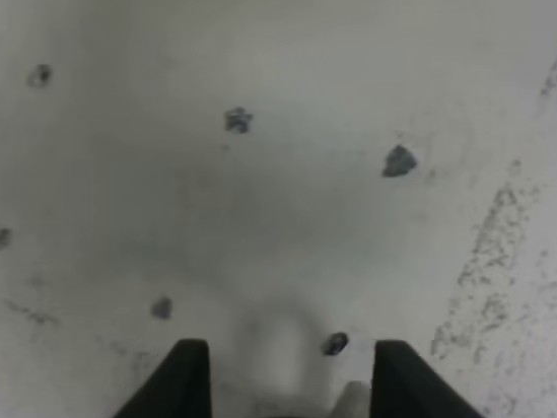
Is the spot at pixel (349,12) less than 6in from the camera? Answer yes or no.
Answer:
No.
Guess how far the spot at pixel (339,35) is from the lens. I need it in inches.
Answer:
Close to 8.7in.
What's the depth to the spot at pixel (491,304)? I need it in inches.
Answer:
About 8.5in from the camera.
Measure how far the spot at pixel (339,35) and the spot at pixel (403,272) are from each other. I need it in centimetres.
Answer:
It's about 8.8cm.
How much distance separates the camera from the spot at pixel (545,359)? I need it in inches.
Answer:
Close to 8.4in.
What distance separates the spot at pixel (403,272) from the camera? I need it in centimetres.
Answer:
22.1cm or so.
